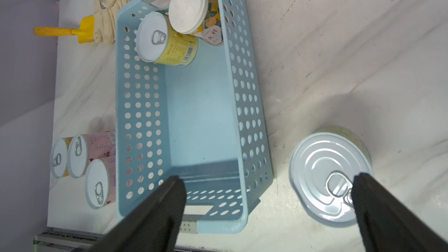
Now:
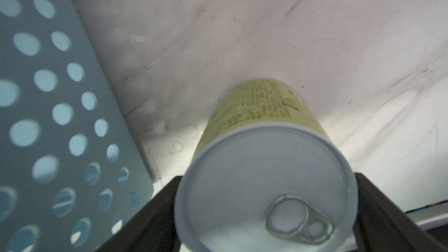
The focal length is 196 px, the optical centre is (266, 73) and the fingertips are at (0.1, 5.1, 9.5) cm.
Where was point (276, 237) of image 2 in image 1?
[331, 197]
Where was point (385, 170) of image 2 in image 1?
[447, 223]
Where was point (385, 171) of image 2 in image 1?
[446, 223]
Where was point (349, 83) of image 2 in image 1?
[397, 137]
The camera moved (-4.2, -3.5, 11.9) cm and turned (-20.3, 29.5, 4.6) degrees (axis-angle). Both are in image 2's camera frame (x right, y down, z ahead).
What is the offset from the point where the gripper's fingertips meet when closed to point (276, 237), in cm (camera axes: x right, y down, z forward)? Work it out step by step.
Same point in image 1: (331, 197)
Lens distortion: small
Corrected for the turn = (331, 197) rotated by (20.3, -29.5, -4.6) degrees = (230, 110)
Disparity in y = 110 - 237 = -127 px
Pixels from centre = 110 - 73 = 37 px
Depth = (focal length * move down - pixels from centre * move ahead) / disparity = (196 * (-3.5) - 37 * 11.9) / (-127) = (-686 - 440.3) / (-127) = -1126.3 / (-127) = 8.9 cm
Right of the camera ≈ 0.5 cm
Down from the camera ≈ 7.0 cm
Offset = (right, down, depth) - fingertips = (0.5, 7.0, 8.9) - (0.1, 5.1, 9.5) = (0.4, 1.9, -0.6) cm
Would the fingertips close on that exact spot? maybe
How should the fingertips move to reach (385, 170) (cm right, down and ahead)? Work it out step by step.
Same point in image 1: (447, 223)
Lens distortion: small
Corrected for the turn = (447, 223) rotated by (20.3, -29.5, -4.6) degrees = (304, 106)
Disparity in x = 304 - 385 = -81 px
Pixels from centre = 304 - 266 = 38 px
Depth = (focal length * move right - pixels from centre * move ahead) / disparity = (196 * (-4.2) - 38 * 11.9) / (-81) = (-823.2 - 452.2) / (-81) = -1275.4 / (-81) = 15.7 cm
Right of the camera ≈ 9.6 cm
Down from the camera ≈ 7.3 cm
Offset = (right, down, depth) - fingertips = (9.6, 7.3, 15.7) - (0.1, 5.1, 9.5) = (9.5, 2.2, 6.2) cm
Would the fingertips close on that exact spot? no
